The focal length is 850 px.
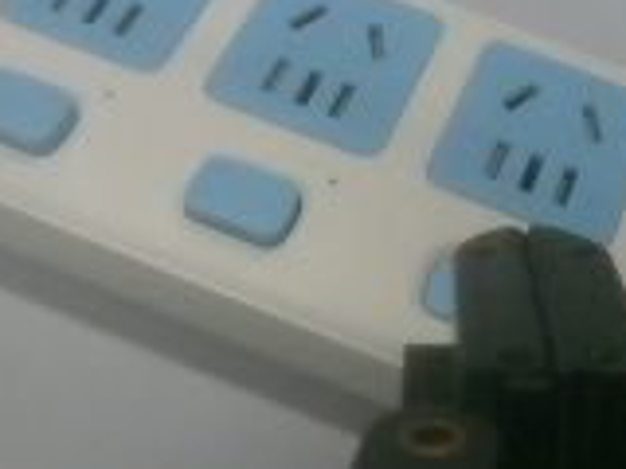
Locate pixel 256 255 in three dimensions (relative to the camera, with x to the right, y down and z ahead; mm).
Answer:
(-8, 3, 138)

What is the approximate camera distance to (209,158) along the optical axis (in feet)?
0.48

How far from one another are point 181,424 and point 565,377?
0.314ft

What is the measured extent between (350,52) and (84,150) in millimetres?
48

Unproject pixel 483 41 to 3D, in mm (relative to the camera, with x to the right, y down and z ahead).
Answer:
(32, -36, 155)

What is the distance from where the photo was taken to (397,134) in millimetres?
146

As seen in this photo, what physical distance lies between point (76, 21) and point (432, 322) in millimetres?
84

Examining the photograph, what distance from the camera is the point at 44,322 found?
167mm

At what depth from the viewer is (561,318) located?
85mm

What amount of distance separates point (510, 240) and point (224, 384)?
6.9cm

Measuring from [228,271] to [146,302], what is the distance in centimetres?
2.9

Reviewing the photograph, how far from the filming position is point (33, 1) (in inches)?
6.37

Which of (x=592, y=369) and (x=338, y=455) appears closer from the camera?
(x=592, y=369)

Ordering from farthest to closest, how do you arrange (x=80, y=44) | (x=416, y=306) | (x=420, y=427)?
(x=80, y=44) > (x=416, y=306) > (x=420, y=427)

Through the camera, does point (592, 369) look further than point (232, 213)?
No

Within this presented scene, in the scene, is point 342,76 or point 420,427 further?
point 342,76

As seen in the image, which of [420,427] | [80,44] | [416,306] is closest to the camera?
[420,427]

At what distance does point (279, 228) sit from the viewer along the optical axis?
138 mm

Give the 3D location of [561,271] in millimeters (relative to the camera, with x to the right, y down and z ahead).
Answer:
(29, 4, 94)

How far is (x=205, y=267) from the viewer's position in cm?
13.8

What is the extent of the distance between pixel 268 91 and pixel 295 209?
24 millimetres

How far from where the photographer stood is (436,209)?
0.460 feet

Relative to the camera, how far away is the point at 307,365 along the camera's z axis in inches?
5.95
